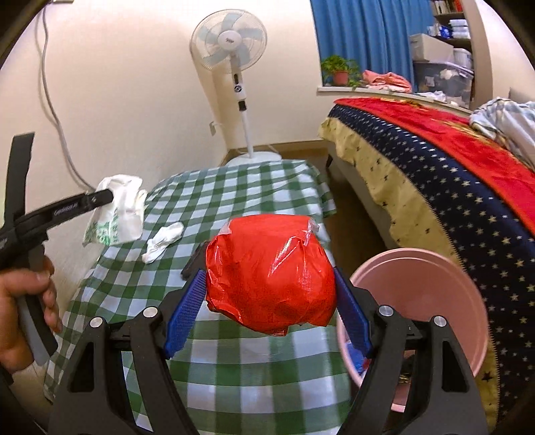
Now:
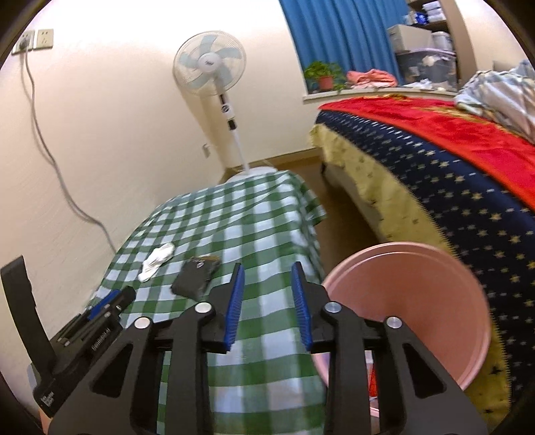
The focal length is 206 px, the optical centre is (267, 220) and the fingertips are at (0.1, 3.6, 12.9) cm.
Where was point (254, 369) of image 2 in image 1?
[285, 368]
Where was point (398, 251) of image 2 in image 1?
[413, 257]
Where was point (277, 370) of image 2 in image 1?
[309, 369]
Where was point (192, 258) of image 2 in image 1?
[206, 241]
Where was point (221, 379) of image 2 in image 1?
[246, 379]
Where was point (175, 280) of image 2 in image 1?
[187, 264]
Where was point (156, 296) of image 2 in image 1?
[164, 282]
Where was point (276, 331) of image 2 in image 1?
[306, 328]
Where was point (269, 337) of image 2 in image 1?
[299, 334]
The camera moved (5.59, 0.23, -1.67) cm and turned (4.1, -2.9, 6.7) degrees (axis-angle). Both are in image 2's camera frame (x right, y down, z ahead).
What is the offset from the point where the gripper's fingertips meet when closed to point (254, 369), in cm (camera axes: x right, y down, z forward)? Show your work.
In image 1: (285, 368)
Lens distortion: too large to triangulate
Depth by eye ≈ 17.0 cm
Right of the camera ≈ -1.3 cm
Down from the camera ≈ 15.3 cm
From the fingertips = (right, down, depth) - fingertips = (-1.3, 15.3, 17.0) - (0.1, 3.6, 12.9) = (-1.4, 11.7, 4.1) cm
If I closed now, would that point be between the fingertips? no
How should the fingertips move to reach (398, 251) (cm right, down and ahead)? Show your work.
In image 1: (413, 257)
Lens distortion: too large to triangulate
Depth by eye ≈ 26.8 cm
Right of the camera ≈ 20.2 cm
Down from the camera ≈ 4.9 cm
From the fingertips = (right, down, depth) - fingertips = (20.2, 4.9, 26.8) - (0.1, 3.6, 12.9) = (20.1, 1.3, 13.9) cm
If I closed now, would that point be between the fingertips? no
